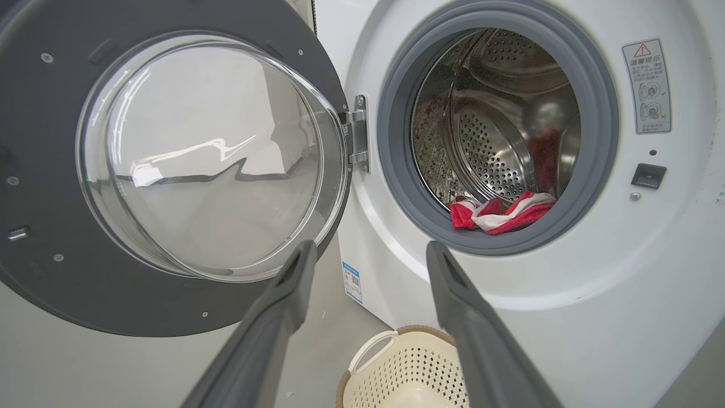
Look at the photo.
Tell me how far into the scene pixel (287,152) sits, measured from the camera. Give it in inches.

17.5 in

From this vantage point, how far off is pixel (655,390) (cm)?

30.0 cm

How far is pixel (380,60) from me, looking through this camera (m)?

0.448 m

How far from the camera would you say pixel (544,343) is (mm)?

387 mm

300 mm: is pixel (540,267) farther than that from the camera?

Yep

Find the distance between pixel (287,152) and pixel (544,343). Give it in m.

0.477 m

